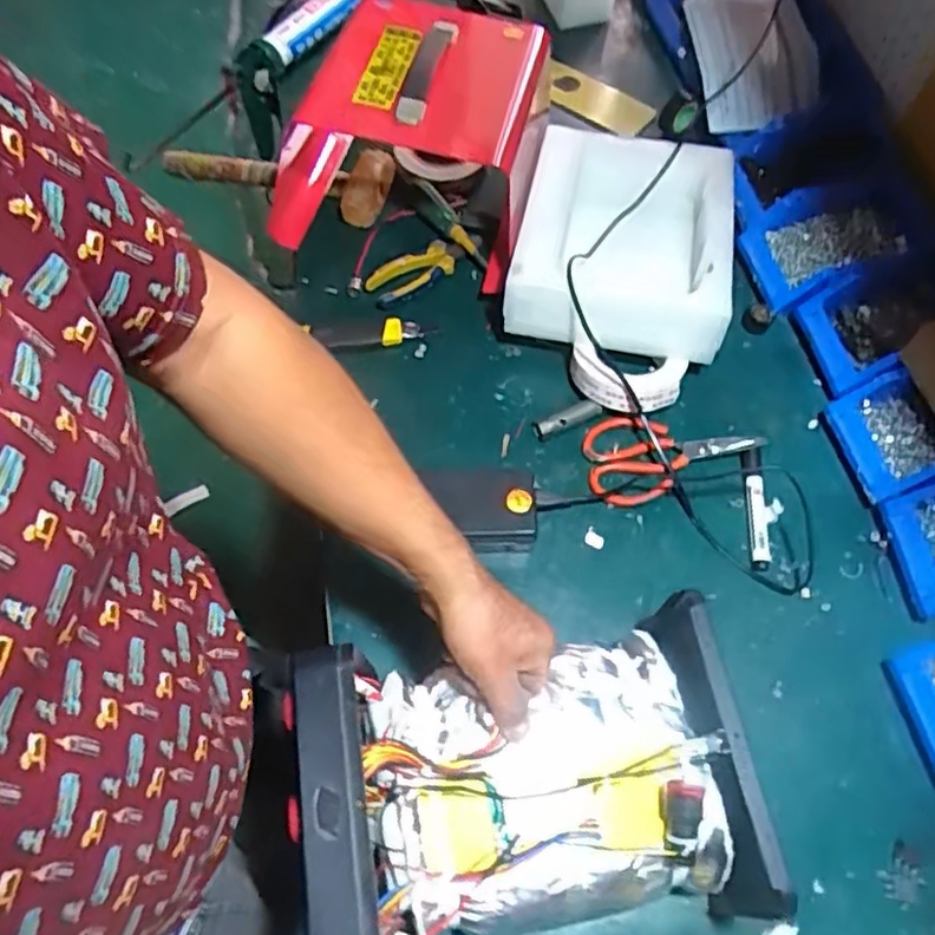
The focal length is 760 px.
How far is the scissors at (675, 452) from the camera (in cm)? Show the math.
Opposite edges: (597, 422), (760, 448)
Physical span parallel to the image plane ~ 16.8 cm
Span in pixels = sqrt((760 - 597)**2 + (448 - 422)**2) = 165 px
Depth = focal length * physical span / span in pixels = 760 * 16.8 / 165 = 77.4 cm
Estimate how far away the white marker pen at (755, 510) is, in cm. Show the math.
Opposite edges: (751, 449), (762, 571)
Physical span parallel to the image plane ~ 12.3 cm
Span in pixels = sqrt((762 - 751)**2 + (571 - 449)**2) = 122 px
Depth = focal length * physical span / span in pixels = 760 * 12.3 / 122 = 76.6 cm
